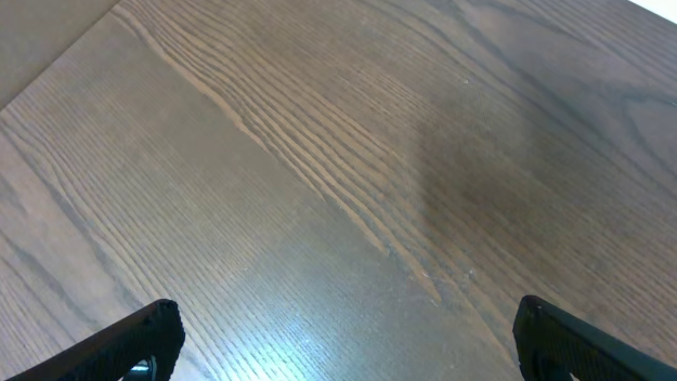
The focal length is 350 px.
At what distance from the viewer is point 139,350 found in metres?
0.083

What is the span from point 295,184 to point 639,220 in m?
0.305

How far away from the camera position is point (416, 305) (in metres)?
0.301

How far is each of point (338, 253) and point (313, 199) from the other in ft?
0.186

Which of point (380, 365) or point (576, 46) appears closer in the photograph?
point (380, 365)

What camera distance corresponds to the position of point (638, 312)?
27.9cm

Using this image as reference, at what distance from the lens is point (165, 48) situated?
1.328ft

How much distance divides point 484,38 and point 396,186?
0.599 feet

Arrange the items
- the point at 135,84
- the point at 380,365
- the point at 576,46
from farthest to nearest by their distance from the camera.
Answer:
the point at 135,84 → the point at 576,46 → the point at 380,365

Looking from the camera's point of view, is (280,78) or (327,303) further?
(280,78)

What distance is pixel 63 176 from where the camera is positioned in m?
0.376

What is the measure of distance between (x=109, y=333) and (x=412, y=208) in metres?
0.274

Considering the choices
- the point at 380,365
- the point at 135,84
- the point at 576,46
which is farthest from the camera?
the point at 135,84

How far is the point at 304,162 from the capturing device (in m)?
0.347

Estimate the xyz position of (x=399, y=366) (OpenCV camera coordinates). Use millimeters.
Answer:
(50, 146, 290)

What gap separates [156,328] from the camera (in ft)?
0.295

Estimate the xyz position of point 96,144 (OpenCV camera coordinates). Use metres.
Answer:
(-0.264, -0.050, 0.381)

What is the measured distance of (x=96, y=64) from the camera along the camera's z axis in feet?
1.346

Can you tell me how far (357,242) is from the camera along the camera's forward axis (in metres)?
0.321

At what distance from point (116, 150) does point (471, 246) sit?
0.374m

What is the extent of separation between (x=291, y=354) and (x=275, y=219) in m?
0.121

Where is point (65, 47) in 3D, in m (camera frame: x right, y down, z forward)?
(-0.331, -0.174, 0.424)

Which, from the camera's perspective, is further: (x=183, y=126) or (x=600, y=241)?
(x=183, y=126)
